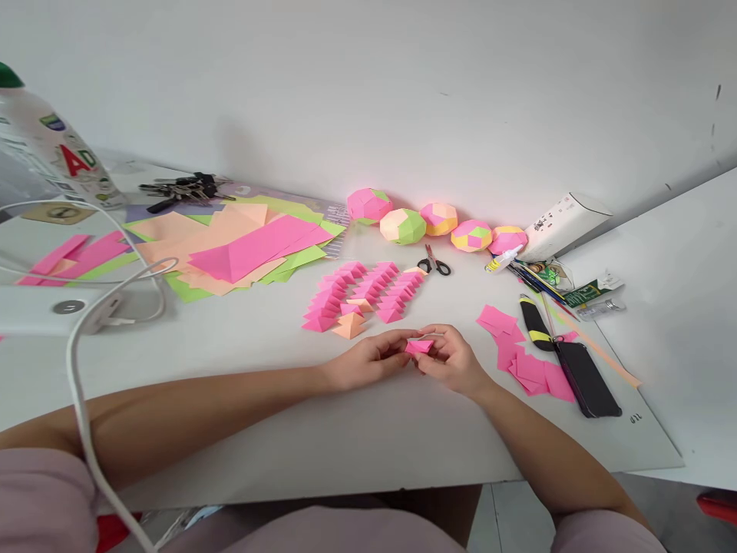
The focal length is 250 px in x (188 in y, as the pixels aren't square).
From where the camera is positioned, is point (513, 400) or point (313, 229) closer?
point (513, 400)

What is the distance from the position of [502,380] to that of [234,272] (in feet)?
1.508

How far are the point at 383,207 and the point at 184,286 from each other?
1.177ft

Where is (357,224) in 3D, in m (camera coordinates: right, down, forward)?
(-0.020, -0.148, 0.537)

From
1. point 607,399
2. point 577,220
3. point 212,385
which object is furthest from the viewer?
point 577,220

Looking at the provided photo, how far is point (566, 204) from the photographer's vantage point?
44.6 centimetres

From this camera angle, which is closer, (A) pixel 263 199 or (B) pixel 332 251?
(B) pixel 332 251

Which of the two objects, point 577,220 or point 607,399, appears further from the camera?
point 577,220

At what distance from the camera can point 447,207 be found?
0.497 meters

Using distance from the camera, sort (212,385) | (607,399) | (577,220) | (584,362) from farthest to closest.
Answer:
(577,220), (584,362), (607,399), (212,385)

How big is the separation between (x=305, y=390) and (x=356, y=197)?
0.441 meters

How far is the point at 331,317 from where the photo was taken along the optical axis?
0.372 metres

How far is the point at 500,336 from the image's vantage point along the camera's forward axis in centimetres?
39.9

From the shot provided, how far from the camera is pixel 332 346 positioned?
1.147ft

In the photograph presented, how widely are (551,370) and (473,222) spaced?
411mm

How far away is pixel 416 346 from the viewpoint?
1.025ft

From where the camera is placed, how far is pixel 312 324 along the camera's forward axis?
14.23 inches

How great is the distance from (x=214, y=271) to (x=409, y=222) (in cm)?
33.1

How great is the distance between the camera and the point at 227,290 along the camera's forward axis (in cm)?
39.5

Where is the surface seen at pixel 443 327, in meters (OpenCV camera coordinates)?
(0.096, 0.087, 0.300)

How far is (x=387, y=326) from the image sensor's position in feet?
1.251

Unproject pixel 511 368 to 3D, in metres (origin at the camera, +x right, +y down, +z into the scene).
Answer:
(0.230, 0.198, 0.358)

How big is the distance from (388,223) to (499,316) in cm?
32.2
